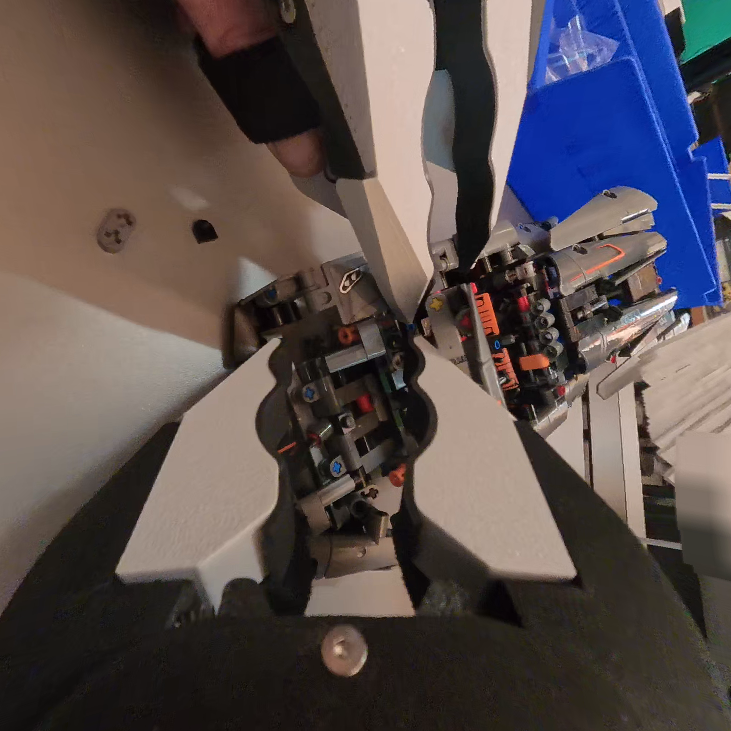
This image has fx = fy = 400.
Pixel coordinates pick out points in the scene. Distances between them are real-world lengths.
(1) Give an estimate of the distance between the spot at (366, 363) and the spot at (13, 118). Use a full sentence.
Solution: The distance of the spot at (366, 363) from the spot at (13, 118) is about 13.7 centimeters.
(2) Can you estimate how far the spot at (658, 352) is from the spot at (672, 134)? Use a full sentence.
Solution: Measured point to point, the spot at (672, 134) and the spot at (658, 352) are 42.7 centimeters apart.
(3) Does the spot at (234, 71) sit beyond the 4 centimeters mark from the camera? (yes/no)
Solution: Yes.
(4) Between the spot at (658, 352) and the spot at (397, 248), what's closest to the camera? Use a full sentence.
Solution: Comparing the spot at (658, 352) and the spot at (397, 248), the smaller distance from the camera belongs to the spot at (397, 248).
